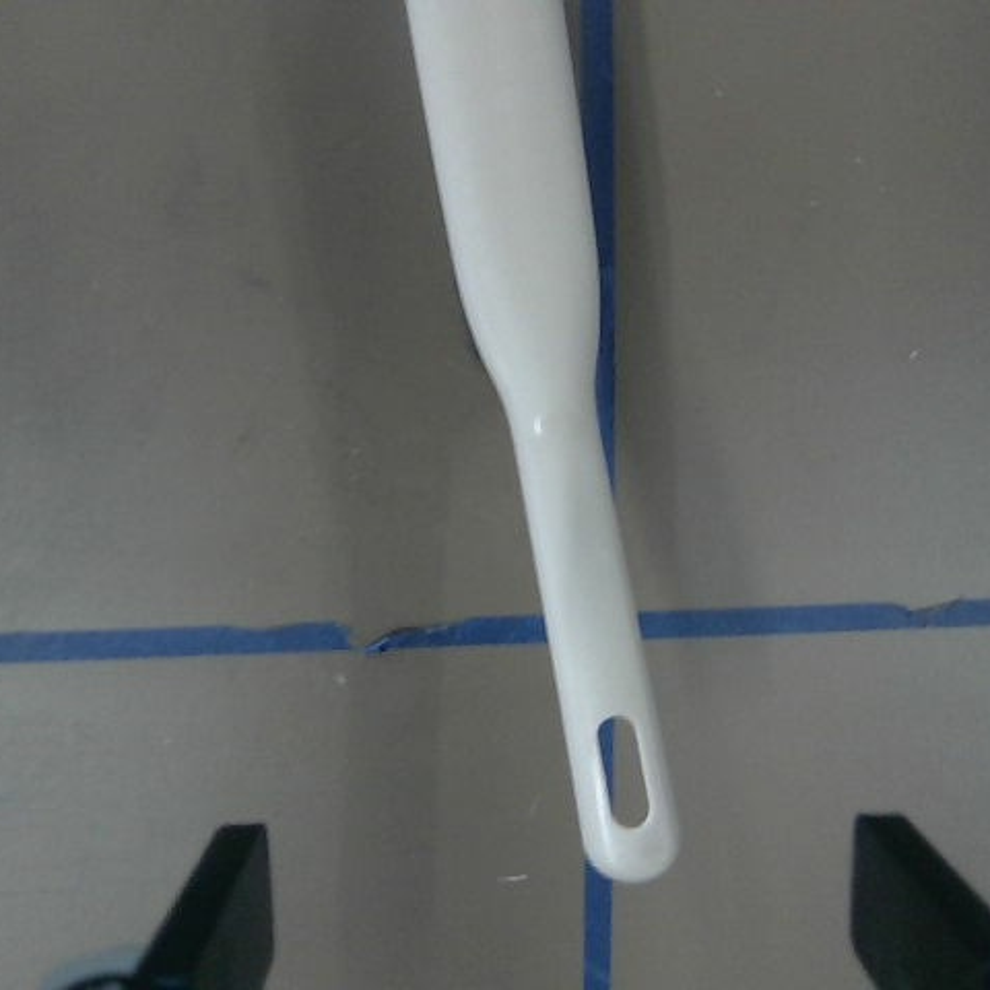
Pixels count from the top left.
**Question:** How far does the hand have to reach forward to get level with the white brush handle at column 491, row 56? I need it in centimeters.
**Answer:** The axial distance from the jaws to the white brush handle at column 491, row 56 is 9.4 cm.

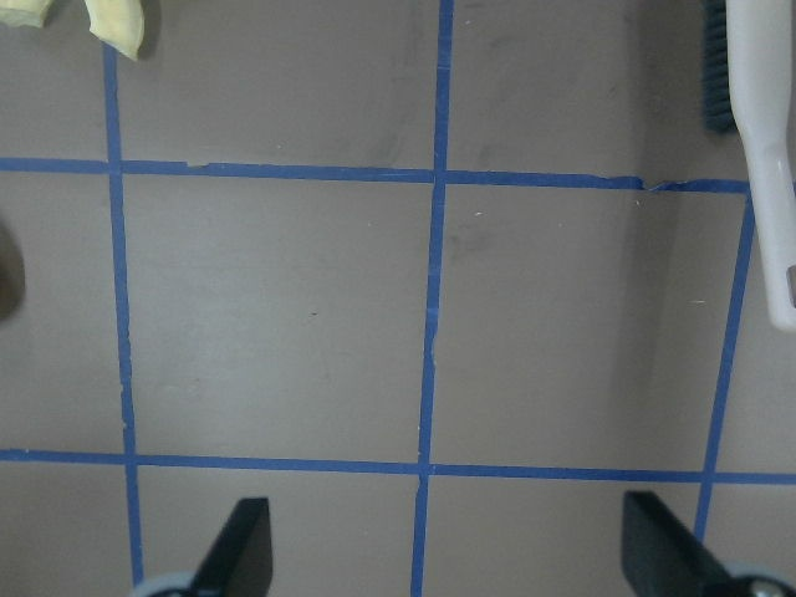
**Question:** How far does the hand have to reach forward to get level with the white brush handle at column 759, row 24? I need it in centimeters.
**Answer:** The axial distance from the jaws to the white brush handle at column 759, row 24 is 22.3 cm.

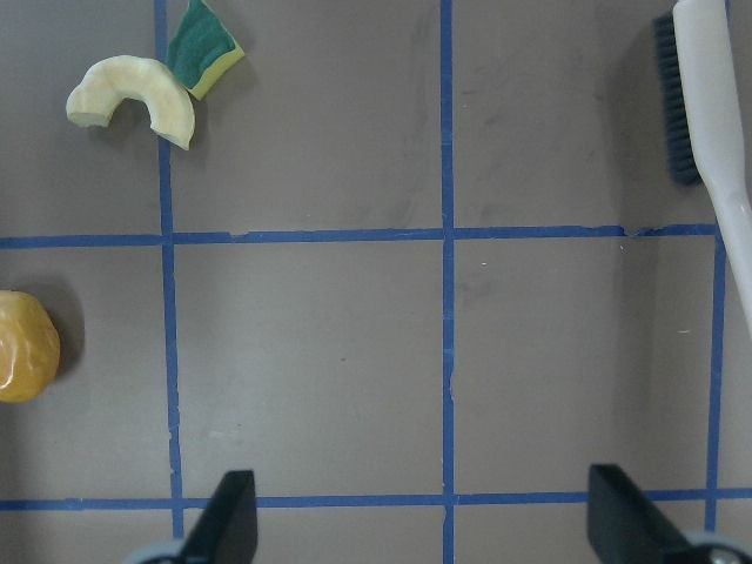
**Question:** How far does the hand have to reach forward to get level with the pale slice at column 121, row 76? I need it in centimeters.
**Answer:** The axial distance from the jaws to the pale slice at column 121, row 76 is 29.5 cm.

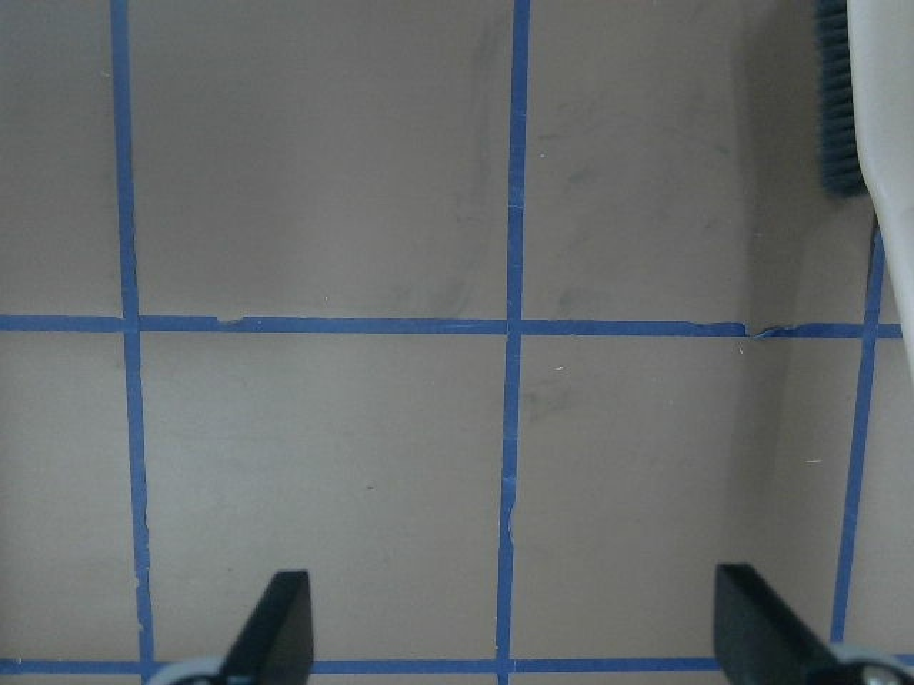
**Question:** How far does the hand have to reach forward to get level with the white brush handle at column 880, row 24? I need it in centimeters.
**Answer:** The axial distance from the jaws to the white brush handle at column 880, row 24 is 21.9 cm.

